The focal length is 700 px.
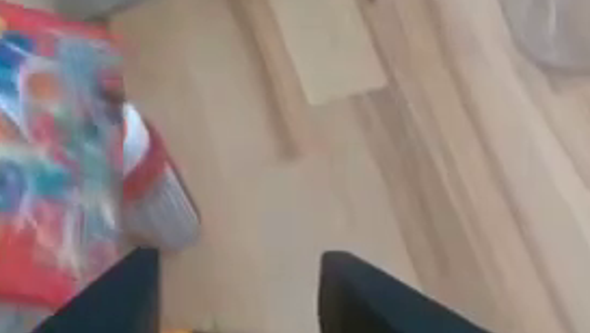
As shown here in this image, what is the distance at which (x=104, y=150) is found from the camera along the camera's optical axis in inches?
5.94

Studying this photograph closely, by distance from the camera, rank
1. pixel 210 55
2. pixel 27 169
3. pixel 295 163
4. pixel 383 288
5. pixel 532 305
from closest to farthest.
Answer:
pixel 383 288, pixel 27 169, pixel 532 305, pixel 295 163, pixel 210 55

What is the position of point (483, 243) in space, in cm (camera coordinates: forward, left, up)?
(32.5, -8.1, -3.4)

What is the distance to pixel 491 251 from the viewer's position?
324mm

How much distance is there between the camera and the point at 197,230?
336 millimetres

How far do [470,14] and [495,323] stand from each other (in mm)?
160

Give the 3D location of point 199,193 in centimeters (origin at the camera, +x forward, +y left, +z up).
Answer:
(34.6, 4.8, -1.3)

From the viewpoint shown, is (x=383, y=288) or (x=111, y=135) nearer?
(x=383, y=288)

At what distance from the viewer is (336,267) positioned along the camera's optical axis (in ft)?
0.341

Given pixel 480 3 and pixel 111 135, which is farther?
pixel 480 3

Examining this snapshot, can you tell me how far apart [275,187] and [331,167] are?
29 mm

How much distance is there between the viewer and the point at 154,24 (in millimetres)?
394

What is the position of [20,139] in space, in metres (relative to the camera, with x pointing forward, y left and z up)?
(0.140, 0.057, 0.006)

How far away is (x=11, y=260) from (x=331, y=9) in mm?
290

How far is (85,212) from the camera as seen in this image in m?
0.140

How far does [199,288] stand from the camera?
325 mm

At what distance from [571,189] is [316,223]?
11.3cm

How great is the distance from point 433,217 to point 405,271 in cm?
2.9

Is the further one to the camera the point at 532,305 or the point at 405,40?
the point at 405,40

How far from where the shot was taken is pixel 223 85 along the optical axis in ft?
1.221

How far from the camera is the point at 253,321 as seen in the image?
317 millimetres

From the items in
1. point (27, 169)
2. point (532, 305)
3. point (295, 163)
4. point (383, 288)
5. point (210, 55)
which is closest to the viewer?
point (383, 288)

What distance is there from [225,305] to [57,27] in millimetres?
189
